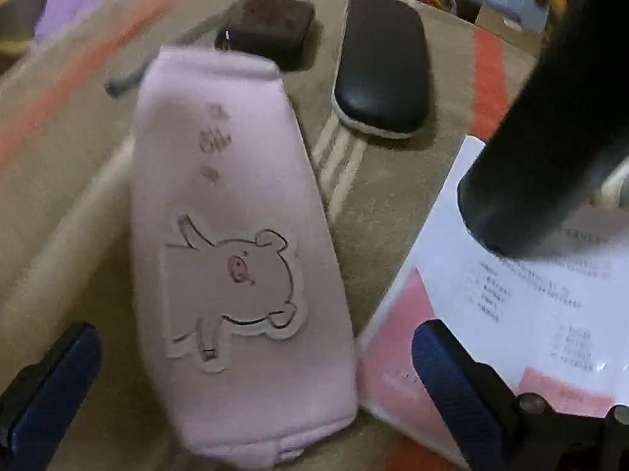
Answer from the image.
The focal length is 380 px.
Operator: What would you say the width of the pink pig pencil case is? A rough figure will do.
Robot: 8 centimetres
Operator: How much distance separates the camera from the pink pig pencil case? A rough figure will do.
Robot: 13 centimetres
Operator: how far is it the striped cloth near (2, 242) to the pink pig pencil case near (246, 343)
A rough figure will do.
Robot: 15 centimetres
